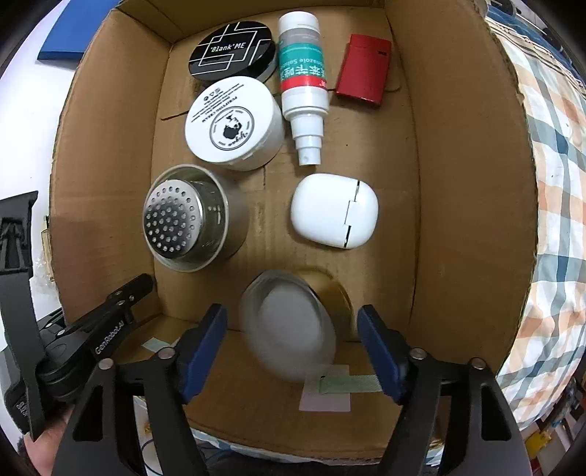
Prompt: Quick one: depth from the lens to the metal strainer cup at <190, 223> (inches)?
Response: About 4.7 in

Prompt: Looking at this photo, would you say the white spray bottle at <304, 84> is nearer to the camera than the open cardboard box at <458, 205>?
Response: No

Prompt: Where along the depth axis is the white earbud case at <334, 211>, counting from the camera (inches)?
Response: About 5.3 in

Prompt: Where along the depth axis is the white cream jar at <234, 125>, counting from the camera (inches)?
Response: About 5.1 in

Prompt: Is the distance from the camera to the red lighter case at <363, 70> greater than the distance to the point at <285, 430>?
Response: Yes

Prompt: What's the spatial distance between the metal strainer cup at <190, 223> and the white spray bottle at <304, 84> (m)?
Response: About 0.116 m

